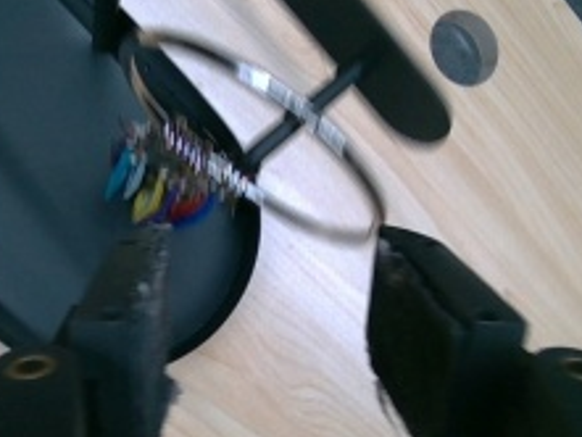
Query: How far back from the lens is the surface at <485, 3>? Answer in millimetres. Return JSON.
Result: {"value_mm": 396}
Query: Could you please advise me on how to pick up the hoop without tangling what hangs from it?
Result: Grip the hoop on a bare part of its band and lift it slowly so the dangling pieces can hang freely.
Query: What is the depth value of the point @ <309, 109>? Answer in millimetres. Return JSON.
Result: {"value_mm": 133}
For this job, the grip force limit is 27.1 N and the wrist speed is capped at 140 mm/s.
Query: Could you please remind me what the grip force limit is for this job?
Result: The grip force limit is 27.1 N.
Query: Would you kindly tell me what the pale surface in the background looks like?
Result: It is a light-coloured surface with a visible wood grain.
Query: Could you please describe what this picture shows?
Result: A blurry close view shows dark gripper jaws near a hoop with a cluster of colourful pieces, beside a black object with a rounded edge and a bar-like part, over light wood grain.
